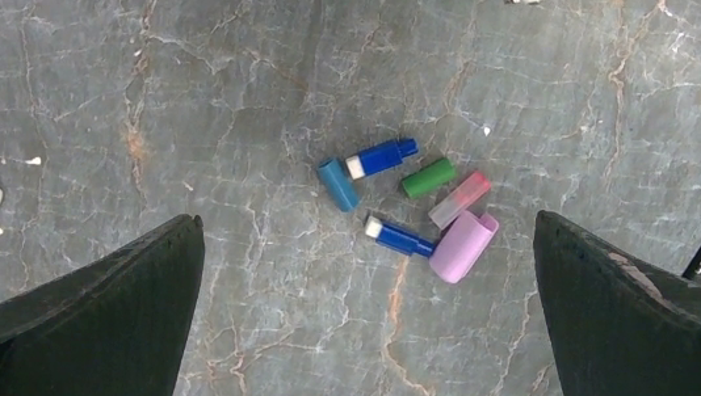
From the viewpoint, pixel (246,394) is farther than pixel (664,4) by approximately 5.9 cm.
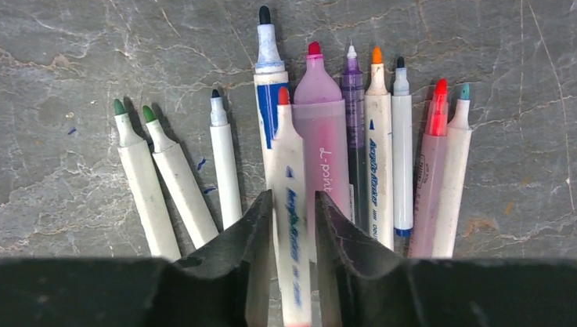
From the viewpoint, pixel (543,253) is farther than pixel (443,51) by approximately 3.6 cm.
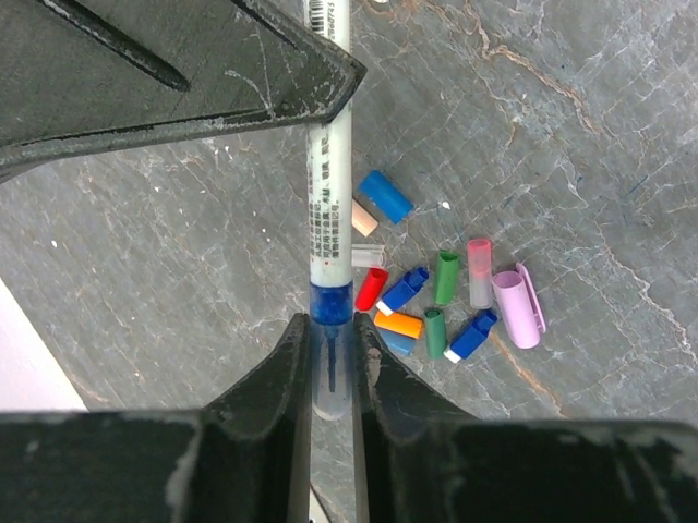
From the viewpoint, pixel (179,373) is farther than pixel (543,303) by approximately 19.3 cm.
